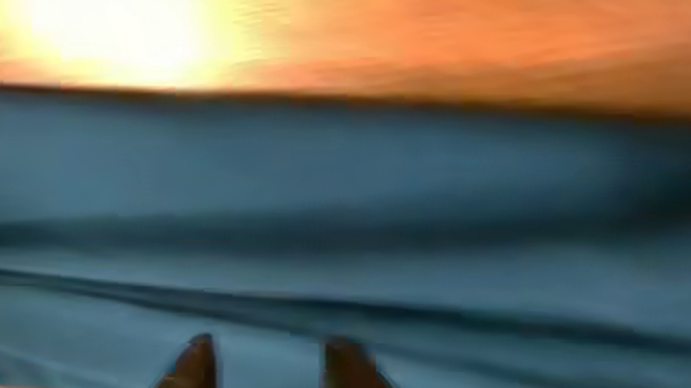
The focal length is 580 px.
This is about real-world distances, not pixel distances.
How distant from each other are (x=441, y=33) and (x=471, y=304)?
92mm

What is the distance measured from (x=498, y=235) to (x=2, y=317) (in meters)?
0.239

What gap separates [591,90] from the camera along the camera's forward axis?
0.172 meters

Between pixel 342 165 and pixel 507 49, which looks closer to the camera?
pixel 507 49

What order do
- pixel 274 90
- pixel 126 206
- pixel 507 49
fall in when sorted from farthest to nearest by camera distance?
pixel 126 206 > pixel 274 90 > pixel 507 49

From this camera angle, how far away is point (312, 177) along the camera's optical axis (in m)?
0.208

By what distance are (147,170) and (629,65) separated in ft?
0.565

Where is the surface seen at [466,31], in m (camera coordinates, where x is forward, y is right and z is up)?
(0.175, 0.036, 0.049)

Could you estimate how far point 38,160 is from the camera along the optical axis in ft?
0.796

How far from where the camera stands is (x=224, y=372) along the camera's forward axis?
0.832ft

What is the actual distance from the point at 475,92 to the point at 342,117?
4.4 centimetres

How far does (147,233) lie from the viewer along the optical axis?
23.7 centimetres

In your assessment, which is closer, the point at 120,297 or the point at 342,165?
the point at 342,165

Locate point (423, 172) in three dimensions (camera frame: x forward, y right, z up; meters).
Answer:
(0.195, 0.025, 0.007)

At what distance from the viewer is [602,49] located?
16.7 cm

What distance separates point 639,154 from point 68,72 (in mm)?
208

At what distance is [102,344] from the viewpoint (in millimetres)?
269

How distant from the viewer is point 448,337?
0.214 m

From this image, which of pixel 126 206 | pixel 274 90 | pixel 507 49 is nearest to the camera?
pixel 507 49

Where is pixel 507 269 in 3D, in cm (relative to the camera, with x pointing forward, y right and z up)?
(19.7, 5.2, -2.4)

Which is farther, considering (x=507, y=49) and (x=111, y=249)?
(x=111, y=249)

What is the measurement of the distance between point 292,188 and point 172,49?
0.068 metres

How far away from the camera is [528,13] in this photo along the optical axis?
16.9 centimetres
